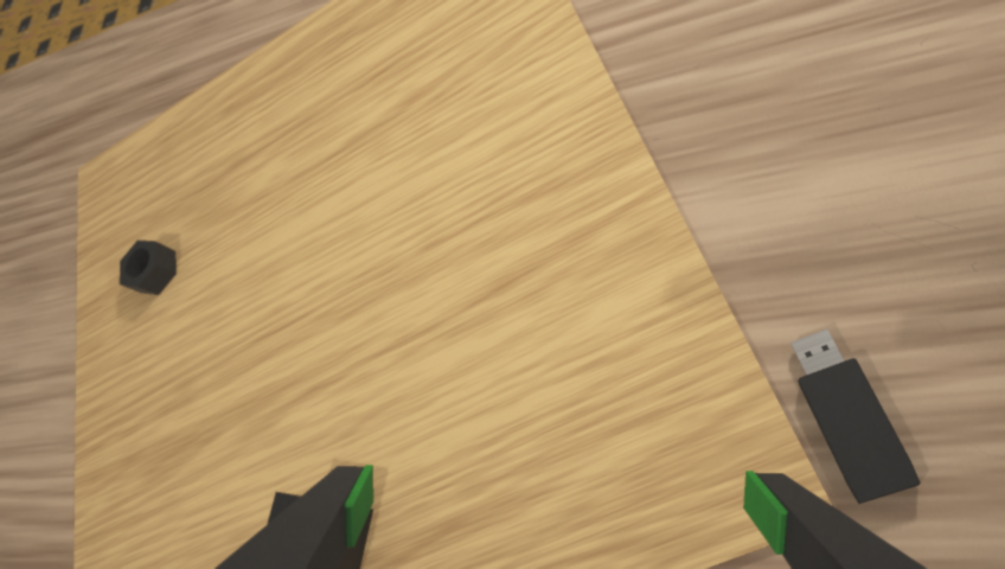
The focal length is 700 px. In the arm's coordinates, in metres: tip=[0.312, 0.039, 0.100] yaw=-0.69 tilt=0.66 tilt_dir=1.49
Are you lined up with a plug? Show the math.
Plug: pixel (852, 421)
Going straight down, the gripper lands at: (668, 519)
Error right in the picture ≈ 0.059 m
Error up in the picture ≈ 0.026 m
Picture right, in the arm's axes = (cos(yaw), sin(yaw)) = (cos(-0.69), sin(-0.69)) = (0.771, -0.637)
Picture up, in the arm's axes = (-sin(yaw), cos(yaw)) = (0.637, 0.771)
Move = error right * picture right + error up * picture up = 0.059 * (0.771, -0.637) + 0.026 * (0.637, 0.771) = (0.062, -0.018) m
Goal = tip + move = (0.312, 0.039) + (0.062, -0.018) = (0.374, 0.021) m
Length of the move = sqrt(0.062^2 + (-0.018)^2) = 0.065 m
Lined up (within 0.02 m)? 0.065 >= 0.02, so no
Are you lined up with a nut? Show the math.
Nut: pixel (154, 272)
Going straight down, the gripper lands at: (668, 519)
Error right in the picture ≈ -0.252 m
Error up in the picture ≈ 0.124 m
Picture right, in the arm's axes = (cos(yaw), sin(yaw)) = (cos(-0.69), sin(-0.69)) = (0.771, -0.637)
Picture up, in the arm's axes = (-sin(yaw), cos(yaw)) = (0.637, 0.771)
Move = error right * picture right + error up * picture up = -0.252 * (0.771, -0.637) + 0.124 * (0.637, 0.771) = (-0.115, 0.256) m
Goal = tip + move = (0.312, 0.039) + (-0.115, 0.256) = (0.197, 0.295) m
Length of the move = sqrt((-0.115)^2 + 0.256^2) = 0.281 m
Lined up (within 0.02 m)? 0.281 >= 0.02, so no
